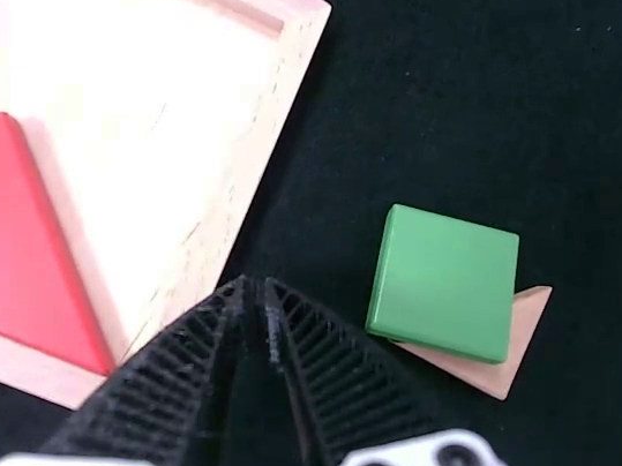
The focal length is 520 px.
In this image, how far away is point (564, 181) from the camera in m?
0.159

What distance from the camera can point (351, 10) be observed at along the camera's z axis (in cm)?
14.9

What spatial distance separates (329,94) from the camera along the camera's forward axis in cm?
14.7

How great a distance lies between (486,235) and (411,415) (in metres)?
0.067

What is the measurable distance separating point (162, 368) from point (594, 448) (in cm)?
13.0

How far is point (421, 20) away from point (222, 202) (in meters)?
0.079

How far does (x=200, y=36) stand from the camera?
0.140 metres

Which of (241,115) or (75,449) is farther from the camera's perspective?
(241,115)

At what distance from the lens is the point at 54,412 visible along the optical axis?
13.0 cm

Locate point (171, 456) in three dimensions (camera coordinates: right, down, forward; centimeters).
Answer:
(-2.1, 3.3, 7.9)

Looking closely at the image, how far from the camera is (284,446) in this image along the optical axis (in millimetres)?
139

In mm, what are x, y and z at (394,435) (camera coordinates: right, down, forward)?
(13, 32, 84)

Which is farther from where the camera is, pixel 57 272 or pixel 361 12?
pixel 361 12

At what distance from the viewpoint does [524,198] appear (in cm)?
15.6

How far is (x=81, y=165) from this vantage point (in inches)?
5.24

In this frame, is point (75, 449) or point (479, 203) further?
point (479, 203)

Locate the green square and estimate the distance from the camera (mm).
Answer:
[446, 282], 135 mm

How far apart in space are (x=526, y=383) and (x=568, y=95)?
3.41 inches
